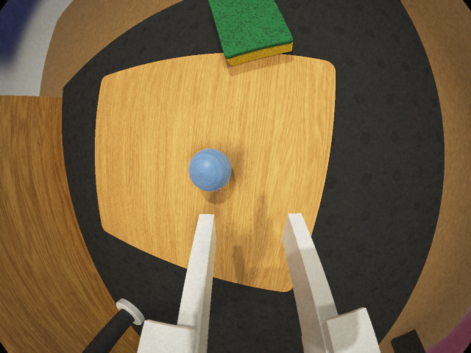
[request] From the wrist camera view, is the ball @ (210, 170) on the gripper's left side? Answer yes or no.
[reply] Yes
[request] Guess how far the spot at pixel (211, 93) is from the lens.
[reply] The spot at pixel (211, 93) sits about 18.7 centimeters away.
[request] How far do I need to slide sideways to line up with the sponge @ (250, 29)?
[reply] About 0.6 centimeters right.
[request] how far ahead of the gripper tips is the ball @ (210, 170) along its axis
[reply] 6.2 centimeters along the approach axis.
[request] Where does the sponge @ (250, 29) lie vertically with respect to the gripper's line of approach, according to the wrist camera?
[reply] Around 14.3 centimeters up, I think.
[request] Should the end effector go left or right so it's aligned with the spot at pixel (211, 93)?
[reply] Left!
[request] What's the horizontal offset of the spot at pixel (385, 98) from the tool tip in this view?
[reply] Maybe 16.3 centimeters right.
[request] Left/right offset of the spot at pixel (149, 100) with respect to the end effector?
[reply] Roughly 12.7 centimeters left for the spot at pixel (149, 100).
